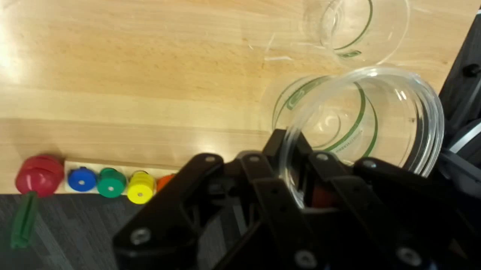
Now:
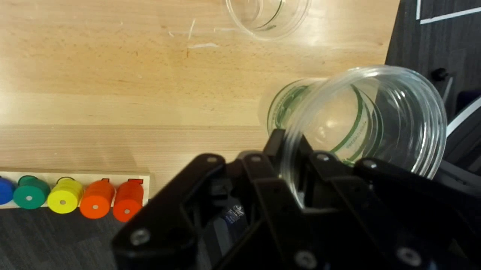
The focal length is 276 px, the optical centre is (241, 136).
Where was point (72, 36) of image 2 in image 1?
[160, 45]
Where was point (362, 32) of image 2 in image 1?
[428, 52]
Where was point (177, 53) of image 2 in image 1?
[253, 65]
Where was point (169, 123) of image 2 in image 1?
[237, 129]
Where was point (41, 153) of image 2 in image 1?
[122, 149]
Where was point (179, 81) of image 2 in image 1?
[251, 91]
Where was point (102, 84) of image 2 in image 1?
[182, 90]
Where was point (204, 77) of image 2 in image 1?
[274, 87]
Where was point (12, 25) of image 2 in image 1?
[108, 32]
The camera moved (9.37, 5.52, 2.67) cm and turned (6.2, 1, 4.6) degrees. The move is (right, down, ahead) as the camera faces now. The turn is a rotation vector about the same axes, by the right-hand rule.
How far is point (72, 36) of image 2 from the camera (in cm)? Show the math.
In image 1: (160, 45)
Lens distortion: small
Corrected for the turn = (160, 45) rotated by (-6.2, -1, -4.6) degrees = (151, 83)
Shift in x = 151 - 72 = 79 px
Pixels from centre = 151 - 241 = -90 px
Depth = (focal length * move right - pixels from centre * move ahead) / shift = (276 * 9.37 - (-90) * 2.67) / 79 = (2586.12 - (-240.3)) / 79 = 2826.42 / 79 = 35.8 cm
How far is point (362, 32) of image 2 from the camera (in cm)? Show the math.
In image 1: (428, 52)
Lens distortion: small
Corrected for the turn = (428, 52) rotated by (-6.2, -1, -4.6) degrees = (410, 71)
Shift in x = 410 - 362 = 48 px
Pixels from centre = 410 - 241 = 169 px
Depth = (focal length * move right - pixels from centre * move ahead) / shift = (276 * 9.37 - 169 * 2.67) / 48 = (2586.12 - 451.23) / 48 = 2134.89 / 48 = 44.5 cm
